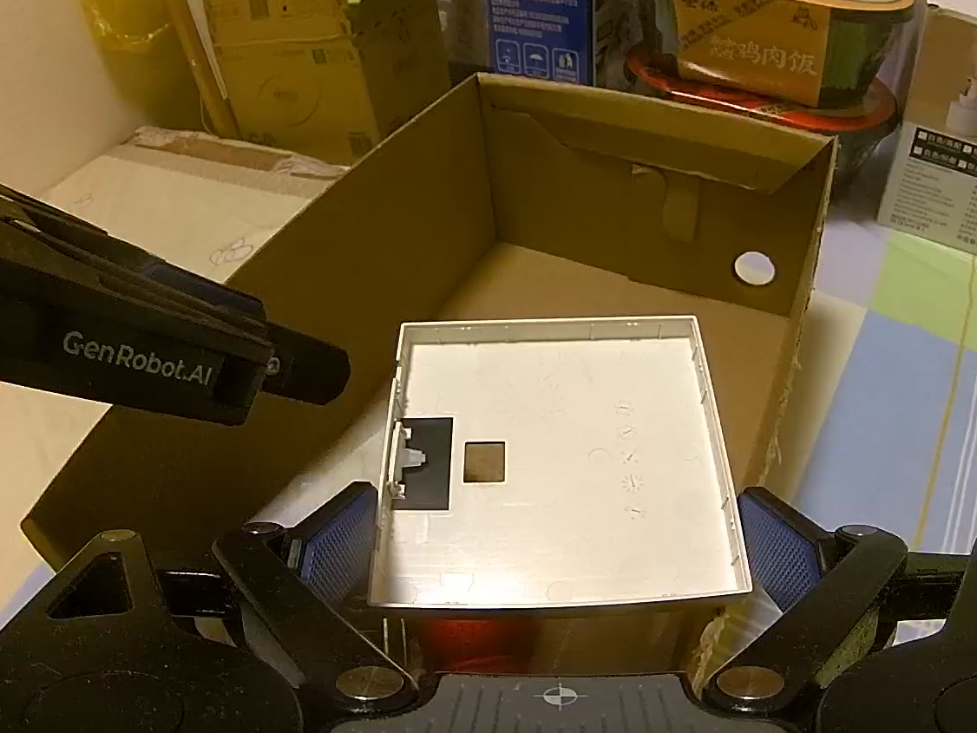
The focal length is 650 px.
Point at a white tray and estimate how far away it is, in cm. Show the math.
Location: (611, 505)
Opposite edges: (381, 468), (727, 460)
Apparent size = sqrt((727 - 381)^2 + (468 - 460)^2) = 346 px
Physical size ≈ 8.1 cm
Distance from the camera = focal length * physical size / apparent size = 650 * 8.1 / 346 = 15.2 cm
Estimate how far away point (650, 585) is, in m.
0.130
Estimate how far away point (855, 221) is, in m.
0.454
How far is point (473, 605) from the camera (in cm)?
12.6
